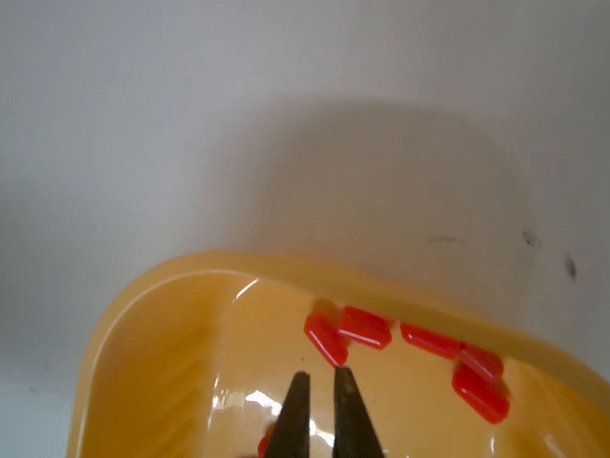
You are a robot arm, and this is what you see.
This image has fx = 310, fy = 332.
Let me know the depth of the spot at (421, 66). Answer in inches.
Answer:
5.2
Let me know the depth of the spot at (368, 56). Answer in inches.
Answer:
5.4
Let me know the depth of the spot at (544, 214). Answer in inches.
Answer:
4.9
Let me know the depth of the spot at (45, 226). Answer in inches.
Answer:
7.2
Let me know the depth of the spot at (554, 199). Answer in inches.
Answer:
4.9
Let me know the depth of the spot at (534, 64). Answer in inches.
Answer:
4.8
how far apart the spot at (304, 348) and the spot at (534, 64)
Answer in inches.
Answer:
6.0
